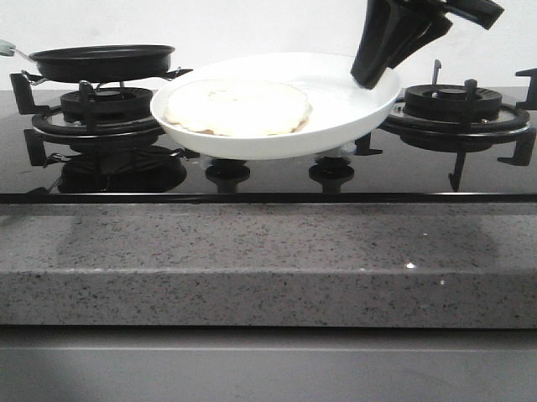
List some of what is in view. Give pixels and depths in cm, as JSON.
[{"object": "white round plate", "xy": [266, 105], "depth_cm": 56.1}, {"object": "white fried egg", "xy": [226, 107], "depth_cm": 53.5}, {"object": "black frying pan", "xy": [99, 63], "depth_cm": 43.5}, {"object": "black glass gas cooktop", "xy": [106, 141], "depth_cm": 45.0}, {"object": "chrome wire pan stand", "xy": [32, 79], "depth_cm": 49.9}]
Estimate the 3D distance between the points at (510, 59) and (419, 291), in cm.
70.8
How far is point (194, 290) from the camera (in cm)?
23.7
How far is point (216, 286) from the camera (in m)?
0.24
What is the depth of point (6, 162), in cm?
85.5
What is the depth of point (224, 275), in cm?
23.4
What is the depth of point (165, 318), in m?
0.25
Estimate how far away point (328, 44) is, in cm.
75.4
